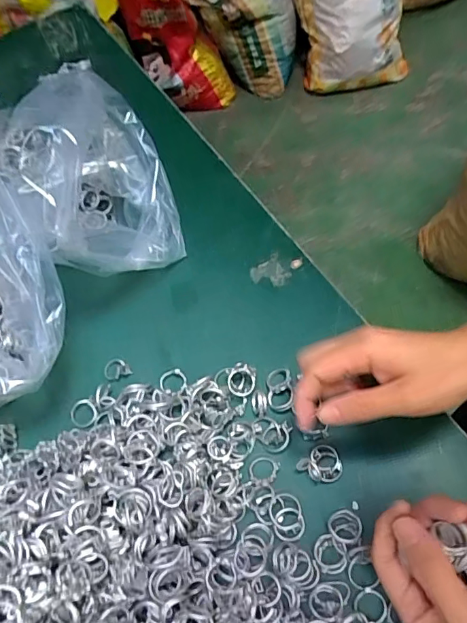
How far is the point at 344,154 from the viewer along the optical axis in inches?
62.47

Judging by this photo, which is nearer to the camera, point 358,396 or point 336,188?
point 358,396

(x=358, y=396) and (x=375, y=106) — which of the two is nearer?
(x=358, y=396)

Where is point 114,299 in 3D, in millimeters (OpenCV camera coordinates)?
(-97, -6, 423)

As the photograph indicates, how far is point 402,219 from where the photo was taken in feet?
4.600

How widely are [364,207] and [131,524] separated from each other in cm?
133.2

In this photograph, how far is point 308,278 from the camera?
415 millimetres

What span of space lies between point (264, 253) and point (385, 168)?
1253 mm

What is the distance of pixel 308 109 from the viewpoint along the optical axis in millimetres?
1728

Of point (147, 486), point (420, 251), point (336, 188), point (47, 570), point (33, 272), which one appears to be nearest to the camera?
point (47, 570)

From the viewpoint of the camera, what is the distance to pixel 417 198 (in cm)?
143.2

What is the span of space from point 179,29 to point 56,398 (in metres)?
1.467

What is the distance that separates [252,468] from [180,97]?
5.246 feet

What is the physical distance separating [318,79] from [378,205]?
20.48 inches

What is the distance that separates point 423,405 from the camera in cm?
26.7

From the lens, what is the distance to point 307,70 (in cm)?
171.5

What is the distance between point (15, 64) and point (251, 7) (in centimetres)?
125.3

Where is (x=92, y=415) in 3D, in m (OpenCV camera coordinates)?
(-0.106, 0.082, 0.374)

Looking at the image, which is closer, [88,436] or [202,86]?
[88,436]

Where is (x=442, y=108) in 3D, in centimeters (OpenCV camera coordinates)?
(70.8, -66.8, 164.5)

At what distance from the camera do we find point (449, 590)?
19.7 cm

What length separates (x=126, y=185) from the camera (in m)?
0.455

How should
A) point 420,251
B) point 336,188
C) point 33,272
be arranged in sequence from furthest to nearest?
point 336,188 > point 420,251 > point 33,272
